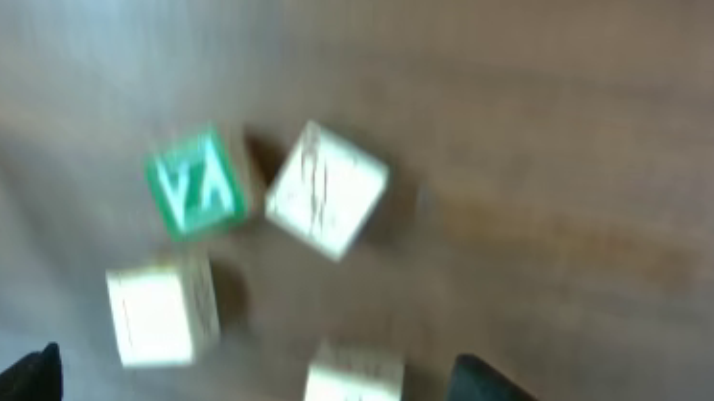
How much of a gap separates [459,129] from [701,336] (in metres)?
0.10

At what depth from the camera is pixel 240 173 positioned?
0.668ft

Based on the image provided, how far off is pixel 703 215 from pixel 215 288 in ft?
0.54

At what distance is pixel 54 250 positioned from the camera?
242 mm

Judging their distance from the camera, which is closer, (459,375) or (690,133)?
(459,375)

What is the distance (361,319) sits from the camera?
9.14 inches

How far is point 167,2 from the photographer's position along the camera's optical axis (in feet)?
0.73

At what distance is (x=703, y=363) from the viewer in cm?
22.2

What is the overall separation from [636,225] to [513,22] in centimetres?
7.6

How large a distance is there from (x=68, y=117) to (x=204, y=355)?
0.11 m

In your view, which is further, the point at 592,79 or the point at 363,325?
the point at 363,325

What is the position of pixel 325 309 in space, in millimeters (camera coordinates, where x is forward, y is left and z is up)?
(233, 13, -40)

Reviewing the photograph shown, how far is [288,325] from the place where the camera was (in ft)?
0.77

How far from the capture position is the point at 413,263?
0.745 ft

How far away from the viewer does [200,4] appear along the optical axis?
0.725 ft

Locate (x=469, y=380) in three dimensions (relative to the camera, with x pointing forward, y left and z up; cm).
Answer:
(9.1, -1.5, -2.5)

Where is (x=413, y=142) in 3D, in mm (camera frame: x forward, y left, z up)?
(221, -18, 20)

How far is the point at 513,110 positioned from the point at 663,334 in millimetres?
86

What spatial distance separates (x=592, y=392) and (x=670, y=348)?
2.8 centimetres

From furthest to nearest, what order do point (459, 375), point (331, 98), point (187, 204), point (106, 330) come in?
point (106, 330)
point (331, 98)
point (187, 204)
point (459, 375)

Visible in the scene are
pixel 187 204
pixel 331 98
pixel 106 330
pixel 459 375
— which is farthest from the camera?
pixel 106 330

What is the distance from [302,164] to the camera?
19.4 cm
